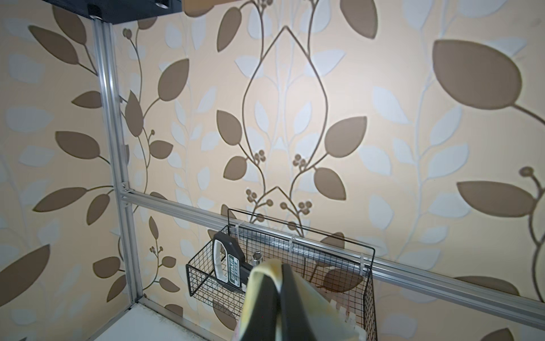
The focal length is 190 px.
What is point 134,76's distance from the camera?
60.7cm

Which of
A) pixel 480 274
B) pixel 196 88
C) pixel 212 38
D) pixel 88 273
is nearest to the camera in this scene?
pixel 480 274

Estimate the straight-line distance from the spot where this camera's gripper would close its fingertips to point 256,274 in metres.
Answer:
0.011

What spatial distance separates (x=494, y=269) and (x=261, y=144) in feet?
1.672

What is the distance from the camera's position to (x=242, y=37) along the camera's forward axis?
45.0 cm

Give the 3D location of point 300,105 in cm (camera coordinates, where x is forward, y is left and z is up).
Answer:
(42.7, -5.1, 12.6)

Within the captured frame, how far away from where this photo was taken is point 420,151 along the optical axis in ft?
1.176

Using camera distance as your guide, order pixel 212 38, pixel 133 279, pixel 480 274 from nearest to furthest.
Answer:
pixel 480 274 → pixel 212 38 → pixel 133 279

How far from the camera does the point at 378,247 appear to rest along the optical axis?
417 millimetres

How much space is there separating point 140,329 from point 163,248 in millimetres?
261

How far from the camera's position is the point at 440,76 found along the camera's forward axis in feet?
1.082

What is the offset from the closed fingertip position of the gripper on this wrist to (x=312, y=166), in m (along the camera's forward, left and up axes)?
(0.346, -0.082, 0.050)

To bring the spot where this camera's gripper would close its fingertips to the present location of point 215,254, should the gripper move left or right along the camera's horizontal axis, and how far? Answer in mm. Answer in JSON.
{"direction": "left", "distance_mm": 134}

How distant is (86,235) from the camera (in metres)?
0.634

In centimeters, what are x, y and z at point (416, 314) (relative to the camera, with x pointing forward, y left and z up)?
(41.2, -30.0, -30.1)

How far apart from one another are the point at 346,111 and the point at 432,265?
1.107 ft

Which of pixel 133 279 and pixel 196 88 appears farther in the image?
pixel 133 279

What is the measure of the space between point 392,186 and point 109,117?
85.9 cm

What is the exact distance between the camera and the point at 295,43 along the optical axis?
0.409 meters

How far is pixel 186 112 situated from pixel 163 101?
0.321 ft

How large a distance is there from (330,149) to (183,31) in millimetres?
485

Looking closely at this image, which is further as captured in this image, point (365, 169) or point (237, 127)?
point (237, 127)

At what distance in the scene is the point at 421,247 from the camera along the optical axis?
385 mm

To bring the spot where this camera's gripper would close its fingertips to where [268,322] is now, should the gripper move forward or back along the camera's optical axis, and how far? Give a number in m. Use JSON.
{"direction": "back", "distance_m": 0.034}

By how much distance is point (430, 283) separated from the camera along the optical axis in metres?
0.372

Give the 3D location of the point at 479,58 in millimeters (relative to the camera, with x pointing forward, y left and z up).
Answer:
(308, -325, 163)
